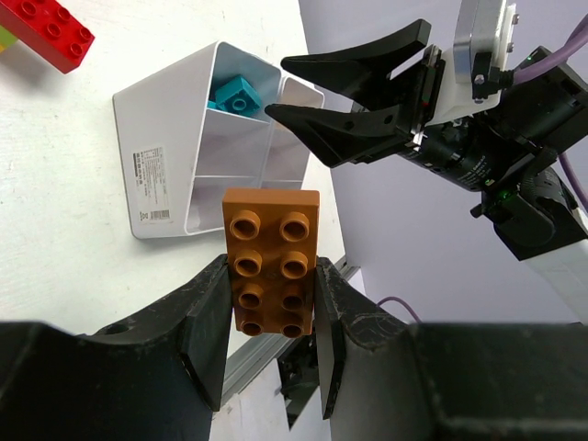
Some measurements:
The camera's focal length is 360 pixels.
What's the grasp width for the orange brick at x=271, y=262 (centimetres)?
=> Somewhere near 3.1 cm.
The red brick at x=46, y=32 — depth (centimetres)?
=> That's 23.5 cm.
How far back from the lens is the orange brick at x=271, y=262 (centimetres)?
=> Its depth is about 12.7 cm.
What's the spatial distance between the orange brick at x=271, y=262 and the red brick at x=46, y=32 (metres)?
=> Around 0.233 m, point to point.
